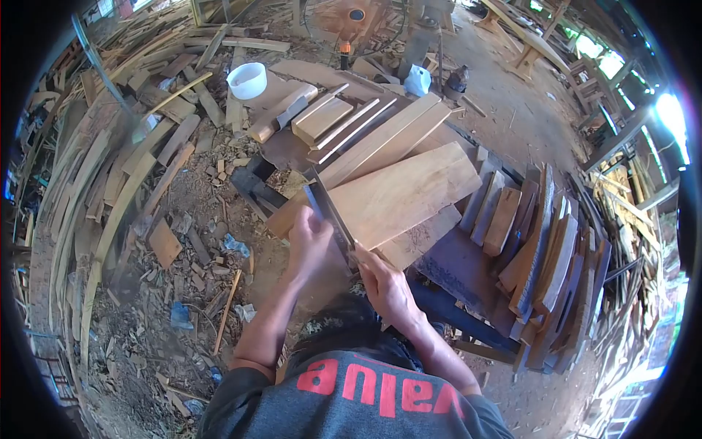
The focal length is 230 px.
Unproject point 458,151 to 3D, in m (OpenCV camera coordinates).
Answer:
(0.276, -0.177, 0.515)

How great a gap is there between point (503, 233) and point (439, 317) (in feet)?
0.780

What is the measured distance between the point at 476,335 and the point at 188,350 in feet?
4.702

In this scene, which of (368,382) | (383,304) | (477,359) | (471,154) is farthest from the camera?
(477,359)

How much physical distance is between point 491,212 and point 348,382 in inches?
18.47

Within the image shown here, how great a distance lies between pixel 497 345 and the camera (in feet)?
1.336

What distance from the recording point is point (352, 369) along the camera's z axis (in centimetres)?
23.7

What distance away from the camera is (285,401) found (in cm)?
17.2

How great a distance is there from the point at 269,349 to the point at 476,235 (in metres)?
0.471

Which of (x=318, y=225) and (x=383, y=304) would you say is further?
(x=318, y=225)

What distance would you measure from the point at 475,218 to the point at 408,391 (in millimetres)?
399

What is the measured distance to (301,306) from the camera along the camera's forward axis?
39.91 inches

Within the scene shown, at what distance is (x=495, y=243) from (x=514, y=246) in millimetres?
72

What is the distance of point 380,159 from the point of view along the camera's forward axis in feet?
1.563

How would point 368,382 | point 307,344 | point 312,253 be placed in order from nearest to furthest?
1. point 368,382
2. point 312,253
3. point 307,344

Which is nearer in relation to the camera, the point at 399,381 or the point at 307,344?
the point at 399,381

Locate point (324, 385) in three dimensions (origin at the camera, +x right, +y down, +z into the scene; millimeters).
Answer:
(-31, 189, 206)

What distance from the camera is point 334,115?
508mm

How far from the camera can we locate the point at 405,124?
52.7 cm

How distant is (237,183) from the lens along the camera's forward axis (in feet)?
1.606

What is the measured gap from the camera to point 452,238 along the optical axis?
46.6 cm

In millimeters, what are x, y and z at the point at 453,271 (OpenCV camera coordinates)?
(222, 110, 444)
